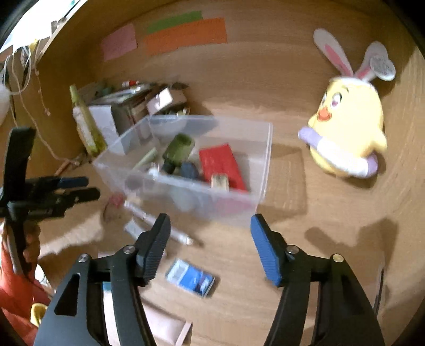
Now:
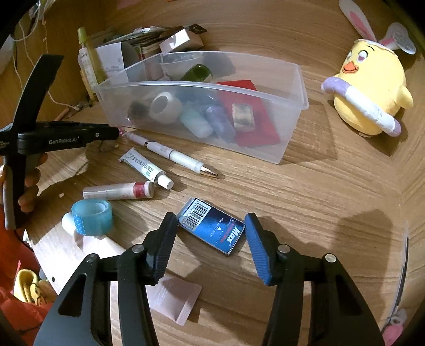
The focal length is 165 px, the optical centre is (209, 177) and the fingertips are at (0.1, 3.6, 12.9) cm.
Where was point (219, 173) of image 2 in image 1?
[201, 243]
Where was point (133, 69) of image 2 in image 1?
[126, 137]
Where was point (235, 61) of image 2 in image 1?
[215, 122]
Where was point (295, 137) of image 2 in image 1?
[268, 199]
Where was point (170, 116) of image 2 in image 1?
[160, 192]
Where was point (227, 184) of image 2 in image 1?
[206, 251]
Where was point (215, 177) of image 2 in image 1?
[197, 247]
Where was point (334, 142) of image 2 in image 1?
[307, 194]
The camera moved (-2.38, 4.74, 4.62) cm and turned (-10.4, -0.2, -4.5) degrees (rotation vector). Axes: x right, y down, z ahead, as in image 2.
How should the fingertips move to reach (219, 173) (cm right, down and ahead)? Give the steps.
Match in image 1: (201, 243)
Lens distortion: too large to triangulate
Estimated depth ≈ 15.8 cm
Right of the camera = (x − centre x) × depth / focal length = (219 − 209) × 15.8 / 165 = 1.0 cm
Down from the camera = (y − centre y) × depth / focal length = (173 − 177) × 15.8 / 165 = -0.4 cm
Offset = (right, down, depth) − fingertips = (1.0, -0.4, 15.8) − (0.1, 3.6, 12.9) = (0.9, -4.0, 2.9) cm
If I closed now, would that point be between the fingertips? no
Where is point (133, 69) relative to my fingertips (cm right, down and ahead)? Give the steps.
Match in image 1: (126, 137)
Lens distortion: too large to triangulate
Estimated depth ≈ 21.0 cm
Right of the camera ≈ -12.6 cm
Down from the camera ≈ -17.9 cm
Offset = (right, down, depth) − fingertips = (-12.6, -17.9, 21.0) − (0.1, 3.6, 12.9) = (-12.7, -21.5, 8.1) cm
If I closed now, would that point be between the fingertips? no
